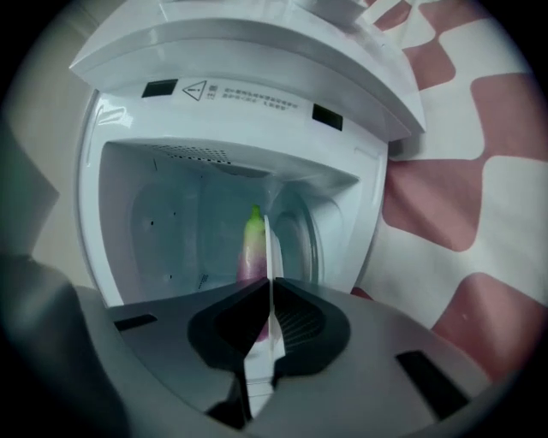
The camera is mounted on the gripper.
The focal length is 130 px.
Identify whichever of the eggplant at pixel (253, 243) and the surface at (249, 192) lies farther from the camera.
the surface at (249, 192)
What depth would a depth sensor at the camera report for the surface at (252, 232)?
0.127 metres
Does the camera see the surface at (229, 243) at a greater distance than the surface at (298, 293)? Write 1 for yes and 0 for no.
1
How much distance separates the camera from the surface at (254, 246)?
0.123 metres
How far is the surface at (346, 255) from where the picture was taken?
0.096 metres
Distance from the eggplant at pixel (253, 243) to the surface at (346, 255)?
0.085 metres
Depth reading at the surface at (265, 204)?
0.325 metres
